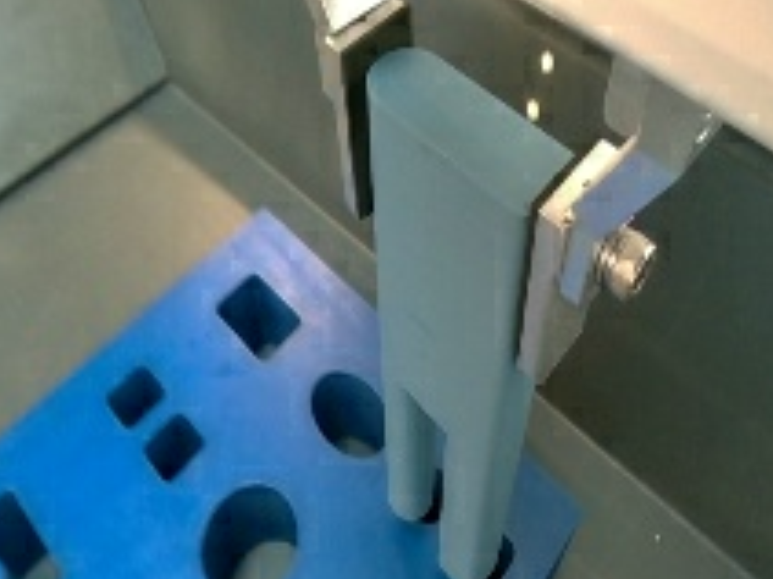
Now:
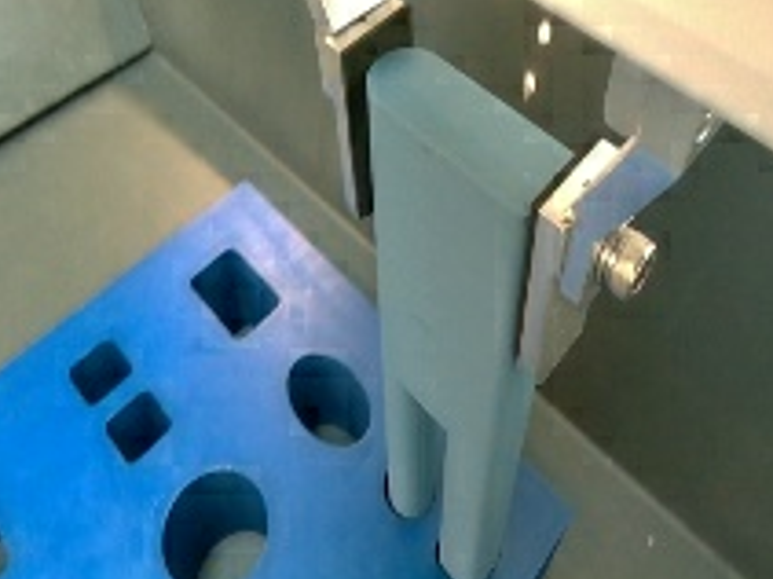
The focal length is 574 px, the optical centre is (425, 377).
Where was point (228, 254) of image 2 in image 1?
[251, 280]
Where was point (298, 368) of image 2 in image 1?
[320, 386]
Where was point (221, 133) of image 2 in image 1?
[237, 159]
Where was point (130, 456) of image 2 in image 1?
[166, 474]
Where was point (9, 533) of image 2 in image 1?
[59, 551]
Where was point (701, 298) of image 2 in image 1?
[700, 308]
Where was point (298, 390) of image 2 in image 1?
[321, 406]
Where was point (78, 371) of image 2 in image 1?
[114, 396]
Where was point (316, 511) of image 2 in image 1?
[343, 520]
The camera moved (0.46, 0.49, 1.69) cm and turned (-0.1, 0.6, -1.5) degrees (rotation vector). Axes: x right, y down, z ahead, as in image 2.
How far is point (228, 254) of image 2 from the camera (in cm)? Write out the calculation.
Match in image 1: (251, 280)
Lens distortion: small, but non-square pixels can throw off triangulation
Depth by eye ≈ 30.6 cm
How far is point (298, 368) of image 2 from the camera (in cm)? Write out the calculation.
Match in image 1: (320, 386)
Lens distortion: small
Without the rotation = (320, 386) rotated by (0.1, -0.6, 1.5) degrees = (314, 382)
Disparity in x = 314 − 298 = 16 px
Pixels from centre = 314 − 425 = -111 px
Depth = (focal length × move right − pixels from centre × move ahead) / disparity = (574 × 0.46 − (-111) × 1.69) / 16 = (264.04 − (-187.59)) / 16 = 451.63 / 16 = 28.2 cm
